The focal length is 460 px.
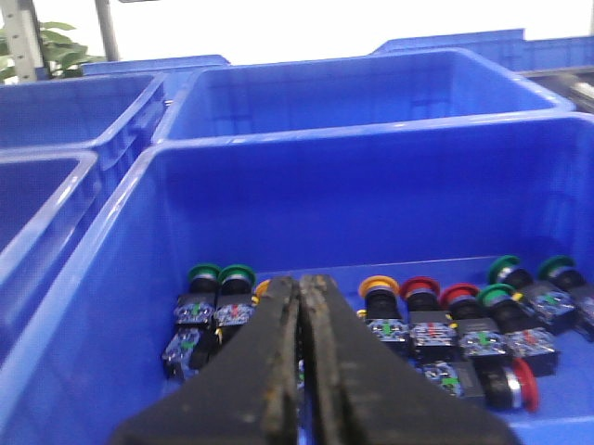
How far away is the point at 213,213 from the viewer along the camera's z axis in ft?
1.487

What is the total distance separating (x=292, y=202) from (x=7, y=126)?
511mm

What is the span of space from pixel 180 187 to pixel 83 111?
35.7cm

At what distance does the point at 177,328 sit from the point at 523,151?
0.361 m

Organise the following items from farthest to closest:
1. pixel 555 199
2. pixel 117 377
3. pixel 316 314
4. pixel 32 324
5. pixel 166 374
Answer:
pixel 555 199
pixel 166 374
pixel 117 377
pixel 32 324
pixel 316 314

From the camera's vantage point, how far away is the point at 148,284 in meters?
0.365

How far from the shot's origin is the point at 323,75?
0.695 m

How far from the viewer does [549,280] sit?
431 mm

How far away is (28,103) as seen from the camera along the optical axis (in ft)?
2.257

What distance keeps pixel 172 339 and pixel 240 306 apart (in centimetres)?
6.5

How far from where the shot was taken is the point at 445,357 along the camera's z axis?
0.371m

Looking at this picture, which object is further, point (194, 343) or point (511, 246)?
point (511, 246)

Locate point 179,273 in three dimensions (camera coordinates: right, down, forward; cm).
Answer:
(-11.5, 6.7, 44.6)

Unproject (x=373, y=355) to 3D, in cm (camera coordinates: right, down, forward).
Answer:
(1.3, 2.5, 7.6)

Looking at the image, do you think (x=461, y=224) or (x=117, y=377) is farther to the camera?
(x=461, y=224)

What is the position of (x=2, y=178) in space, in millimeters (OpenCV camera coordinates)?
(-271, -24, 425)

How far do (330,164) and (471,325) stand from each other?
18.7 centimetres

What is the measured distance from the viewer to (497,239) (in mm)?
488

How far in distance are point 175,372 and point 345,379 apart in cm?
34.1

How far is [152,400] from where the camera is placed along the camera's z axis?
1.135ft

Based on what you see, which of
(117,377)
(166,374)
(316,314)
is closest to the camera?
(316,314)

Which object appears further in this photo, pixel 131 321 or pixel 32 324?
pixel 131 321

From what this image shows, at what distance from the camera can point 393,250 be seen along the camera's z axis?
487 millimetres
